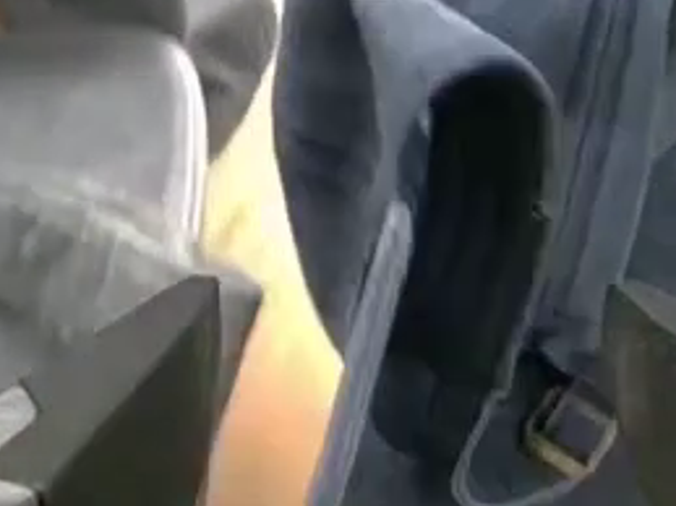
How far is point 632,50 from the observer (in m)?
0.19

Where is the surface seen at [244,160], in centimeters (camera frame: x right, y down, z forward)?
(-3.8, -3.8, 34.3)

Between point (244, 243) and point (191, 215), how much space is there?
0.11 m

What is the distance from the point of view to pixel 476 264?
0.19m

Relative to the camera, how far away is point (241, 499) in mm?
264

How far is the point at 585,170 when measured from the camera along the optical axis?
0.642 feet

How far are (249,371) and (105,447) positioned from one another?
22.4 cm

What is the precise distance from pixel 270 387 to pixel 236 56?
138mm

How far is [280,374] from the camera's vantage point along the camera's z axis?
296 mm

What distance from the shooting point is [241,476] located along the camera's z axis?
268 mm

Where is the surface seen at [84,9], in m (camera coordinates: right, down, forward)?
(-0.088, -0.085, 0.290)

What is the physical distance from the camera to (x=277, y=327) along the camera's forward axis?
0.30 metres

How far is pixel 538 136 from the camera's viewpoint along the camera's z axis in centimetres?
16.6

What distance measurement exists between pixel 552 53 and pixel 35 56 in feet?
0.59

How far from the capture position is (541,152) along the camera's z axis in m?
0.17

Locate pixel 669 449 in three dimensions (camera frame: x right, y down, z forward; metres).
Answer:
(0.035, 0.021, 0.091)

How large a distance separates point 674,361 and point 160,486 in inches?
2.11
